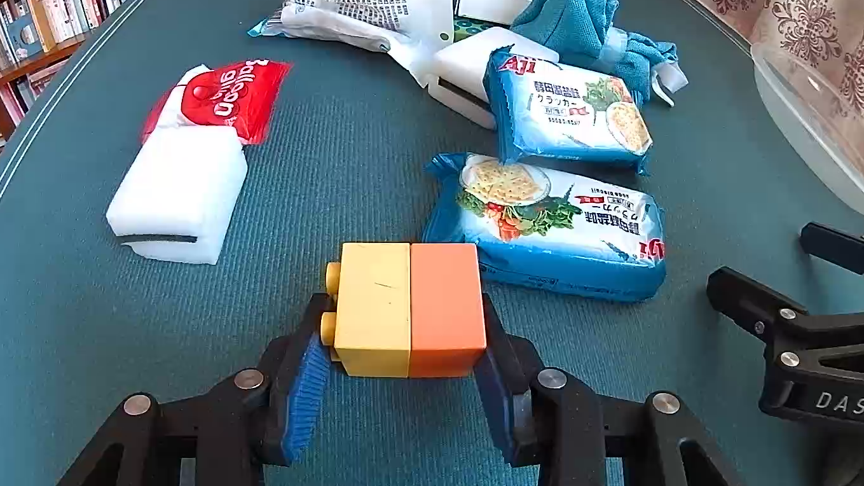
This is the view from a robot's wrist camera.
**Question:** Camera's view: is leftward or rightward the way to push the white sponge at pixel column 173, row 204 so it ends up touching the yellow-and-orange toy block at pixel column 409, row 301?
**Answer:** rightward

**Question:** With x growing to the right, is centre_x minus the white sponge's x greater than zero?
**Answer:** yes

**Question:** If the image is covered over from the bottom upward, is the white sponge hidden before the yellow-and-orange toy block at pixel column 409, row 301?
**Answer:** no

